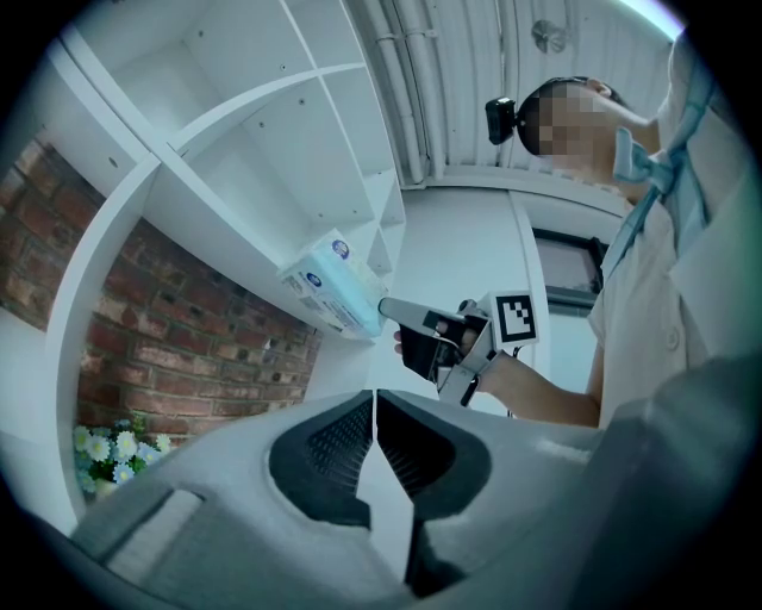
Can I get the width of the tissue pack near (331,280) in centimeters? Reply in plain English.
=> About 8.4cm across.
